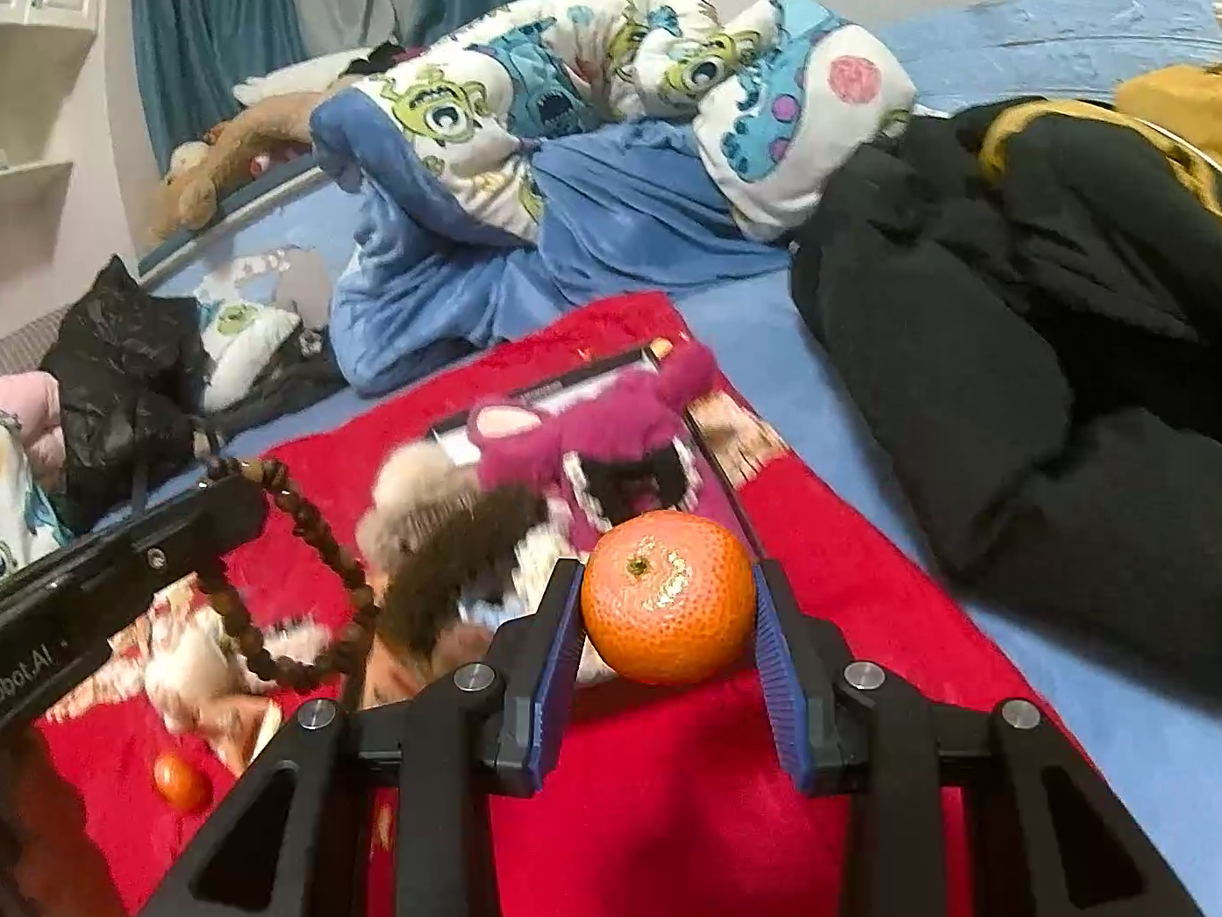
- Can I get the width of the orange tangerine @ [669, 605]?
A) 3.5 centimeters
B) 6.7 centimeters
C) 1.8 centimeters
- A
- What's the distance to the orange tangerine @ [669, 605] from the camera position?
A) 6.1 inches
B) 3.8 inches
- B
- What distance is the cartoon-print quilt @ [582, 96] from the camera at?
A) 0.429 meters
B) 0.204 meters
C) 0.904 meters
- C
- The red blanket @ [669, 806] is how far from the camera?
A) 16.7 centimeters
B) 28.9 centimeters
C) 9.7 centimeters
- A
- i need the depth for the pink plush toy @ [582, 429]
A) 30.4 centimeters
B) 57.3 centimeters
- A
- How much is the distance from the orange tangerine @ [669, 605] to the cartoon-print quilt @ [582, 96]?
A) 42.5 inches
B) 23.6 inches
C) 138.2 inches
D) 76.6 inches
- A
